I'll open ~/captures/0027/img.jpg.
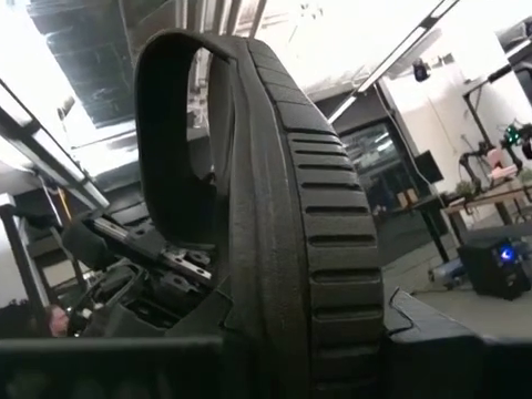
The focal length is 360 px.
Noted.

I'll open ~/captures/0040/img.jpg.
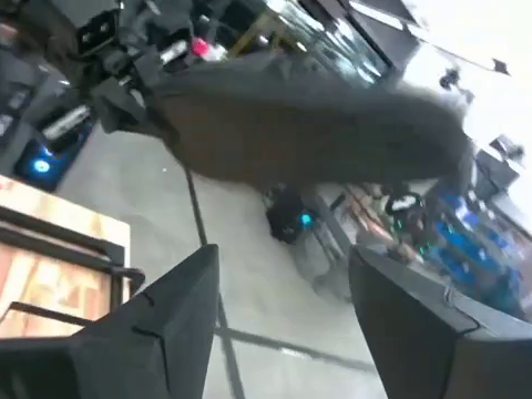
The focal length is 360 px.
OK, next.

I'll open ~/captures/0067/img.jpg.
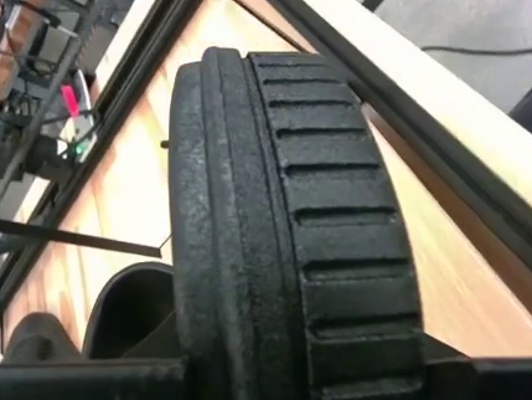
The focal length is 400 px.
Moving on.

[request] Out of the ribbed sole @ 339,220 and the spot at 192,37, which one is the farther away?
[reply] The spot at 192,37
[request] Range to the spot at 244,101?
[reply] 0.07 metres
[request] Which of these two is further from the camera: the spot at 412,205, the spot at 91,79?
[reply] The spot at 91,79
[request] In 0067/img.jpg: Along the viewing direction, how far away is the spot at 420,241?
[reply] 0.22 metres
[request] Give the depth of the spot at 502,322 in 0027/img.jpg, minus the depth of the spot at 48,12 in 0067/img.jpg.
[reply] 1.48 metres
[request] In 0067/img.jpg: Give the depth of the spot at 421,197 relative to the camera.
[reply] 0.22 metres
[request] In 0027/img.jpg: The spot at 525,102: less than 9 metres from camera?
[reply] Yes
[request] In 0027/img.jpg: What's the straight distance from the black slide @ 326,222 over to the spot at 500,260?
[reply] 3.65 metres
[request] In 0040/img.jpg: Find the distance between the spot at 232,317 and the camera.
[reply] 2.38 metres
